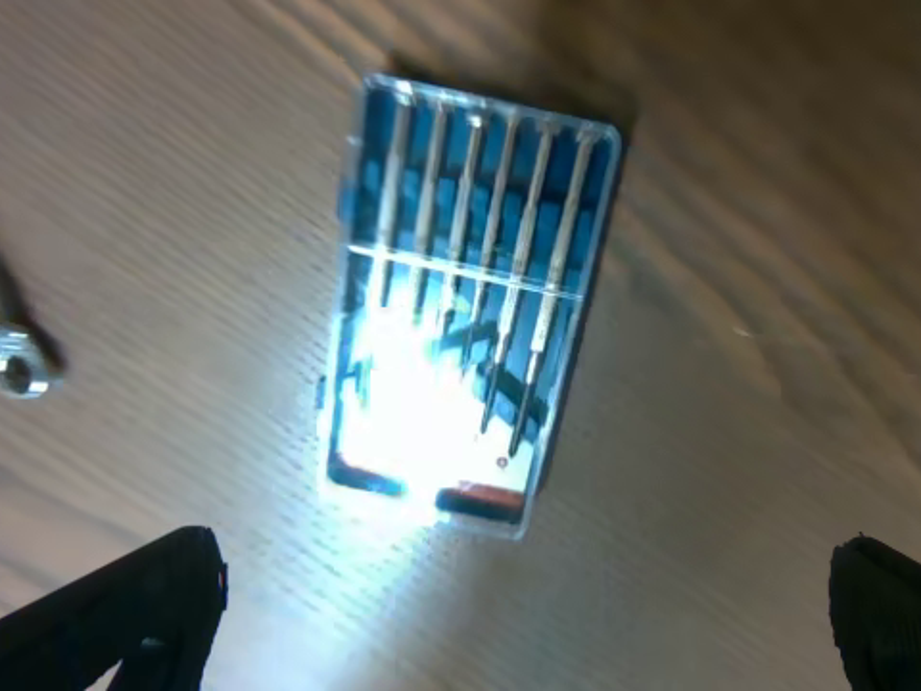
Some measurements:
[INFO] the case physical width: 3 in
